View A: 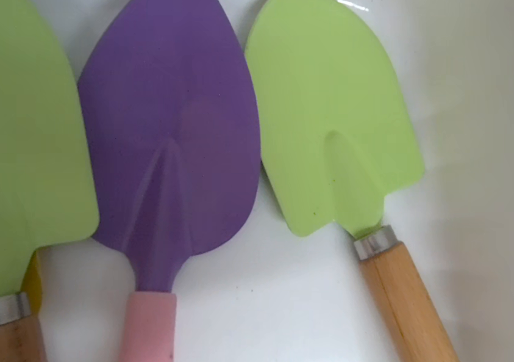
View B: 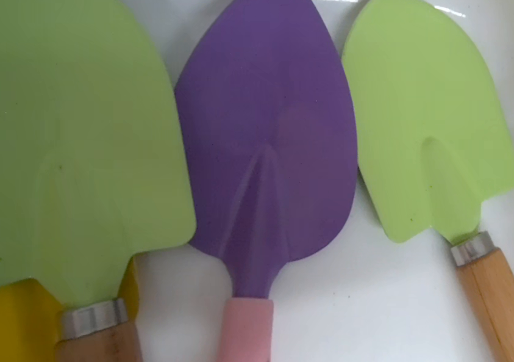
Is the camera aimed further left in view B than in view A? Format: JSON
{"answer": "yes"}
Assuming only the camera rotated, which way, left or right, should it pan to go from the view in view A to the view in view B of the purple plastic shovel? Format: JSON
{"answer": "left"}
